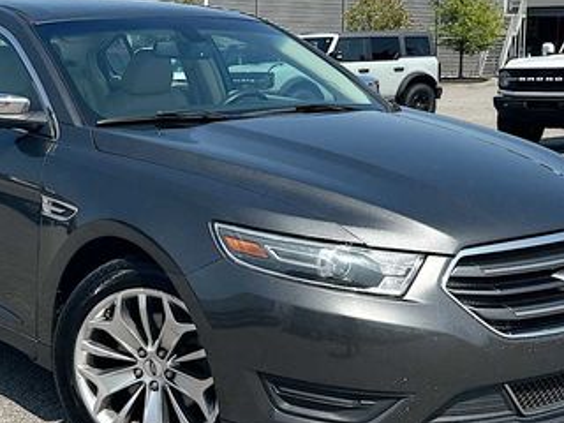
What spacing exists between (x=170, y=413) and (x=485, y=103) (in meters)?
26.6

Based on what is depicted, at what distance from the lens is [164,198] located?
3.63 metres

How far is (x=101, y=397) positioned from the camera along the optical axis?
12.6ft

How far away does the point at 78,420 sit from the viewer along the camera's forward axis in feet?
12.8

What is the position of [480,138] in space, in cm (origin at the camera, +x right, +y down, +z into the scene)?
(80, -30, 443)

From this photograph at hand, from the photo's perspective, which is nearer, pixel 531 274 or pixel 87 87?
pixel 531 274

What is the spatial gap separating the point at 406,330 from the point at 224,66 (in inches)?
78.6

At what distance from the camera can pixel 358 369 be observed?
128 inches

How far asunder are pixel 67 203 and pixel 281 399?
3.76 feet

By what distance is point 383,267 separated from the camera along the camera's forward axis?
10.8 ft

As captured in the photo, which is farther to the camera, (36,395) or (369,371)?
(36,395)

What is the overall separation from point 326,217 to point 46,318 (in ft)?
4.28

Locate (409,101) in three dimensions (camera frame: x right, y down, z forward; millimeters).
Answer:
(2701, -2339, 23032)

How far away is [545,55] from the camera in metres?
16.4

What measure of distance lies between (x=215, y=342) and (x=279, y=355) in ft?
0.76

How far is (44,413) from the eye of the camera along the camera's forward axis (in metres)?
4.42

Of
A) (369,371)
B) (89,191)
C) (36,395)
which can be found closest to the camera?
(369,371)

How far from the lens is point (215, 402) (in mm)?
3568

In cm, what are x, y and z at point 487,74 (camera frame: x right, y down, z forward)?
(894, -597, 4764)

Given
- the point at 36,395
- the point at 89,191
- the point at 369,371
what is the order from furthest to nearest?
1. the point at 36,395
2. the point at 89,191
3. the point at 369,371

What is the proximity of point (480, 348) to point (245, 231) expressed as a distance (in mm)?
801

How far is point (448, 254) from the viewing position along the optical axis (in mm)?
3332
